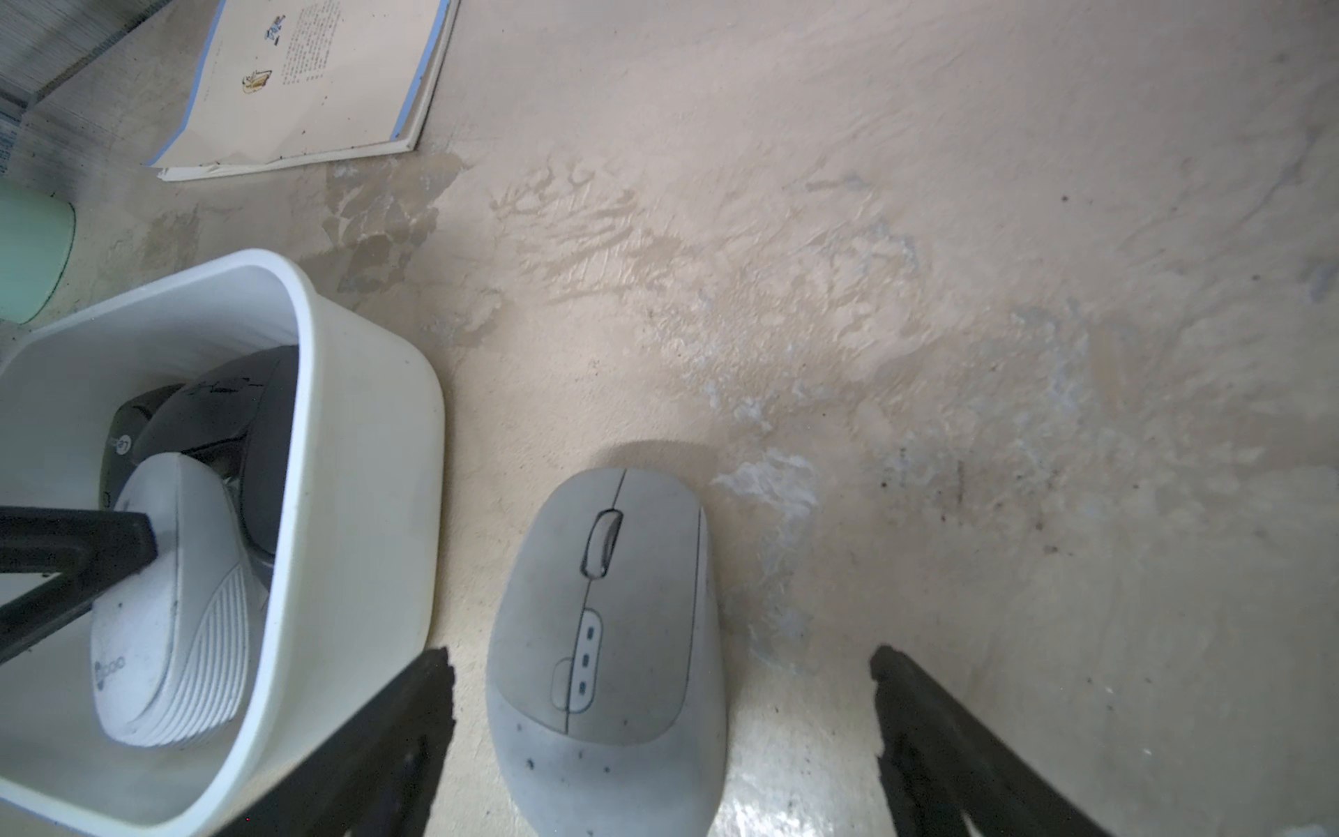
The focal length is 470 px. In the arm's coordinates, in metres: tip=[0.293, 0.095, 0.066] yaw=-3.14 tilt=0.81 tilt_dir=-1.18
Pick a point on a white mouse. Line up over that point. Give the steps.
White mouse: pixel (607, 681)
Where the gripper would land: (705, 656)
Error right in the picture ≈ -0.023 m
Error up in the picture ≈ -0.006 m
Picture right, in the arm's axes = (cos(yaw), sin(yaw)) = (cos(-3.14), sin(-3.14)) = (-1.000, -0.002)
Picture up, in the arm's axes = (-sin(yaw), cos(yaw)) = (0.002, -1.000)
Move = error right · picture right + error up · picture up = -0.023 · (-1.000, -0.002) + (-0.006) · (0.002, -1.000) = (0.023, 0.006) m
New position = tip + move = (0.293, 0.095) + (0.023, 0.006) = (0.316, 0.101) m
Length of the move = √(0.023² + 0.006²) = 0.024 m
Lined up already (within 0.02 m)? 0.024 ≥ 0.02, so no
